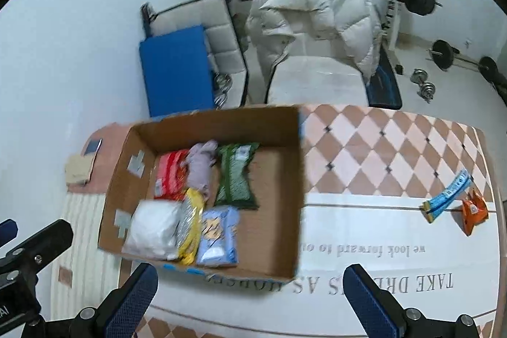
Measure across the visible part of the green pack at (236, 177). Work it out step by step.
True size ≈ 11.0 cm
Edge pixels: (236, 207), (237, 144)
Apparent size = sqrt((237 - 236)^2 + (207 - 144)^2) = 63 px
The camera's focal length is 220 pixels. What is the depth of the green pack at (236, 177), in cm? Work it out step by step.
Depth = focal length * true size / apparent size = 220 * 11.0 / 63 = 38.4 cm
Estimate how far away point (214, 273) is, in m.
0.260
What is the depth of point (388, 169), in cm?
36.5
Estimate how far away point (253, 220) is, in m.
0.383
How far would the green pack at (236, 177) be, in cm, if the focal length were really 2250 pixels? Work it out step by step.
Depth = focal length * true size / apparent size = 2250 * 11.0 / 63 = 392.9 cm
